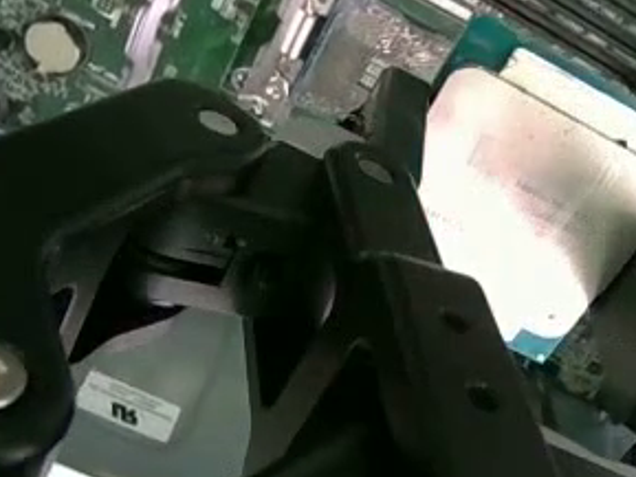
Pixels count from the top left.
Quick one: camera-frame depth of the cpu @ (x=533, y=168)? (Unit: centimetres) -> 14.3 centimetres from the camera.
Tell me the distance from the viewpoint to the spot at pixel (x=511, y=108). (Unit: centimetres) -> Looks like 13.9 centimetres.
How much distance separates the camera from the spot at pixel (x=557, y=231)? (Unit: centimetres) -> Maybe 14.7 centimetres.
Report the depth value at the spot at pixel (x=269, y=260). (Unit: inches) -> Estimated at 4.5 inches.
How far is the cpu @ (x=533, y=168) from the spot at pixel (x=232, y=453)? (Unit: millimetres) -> That's roughly 171 millimetres.
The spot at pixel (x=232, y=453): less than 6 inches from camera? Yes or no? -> no
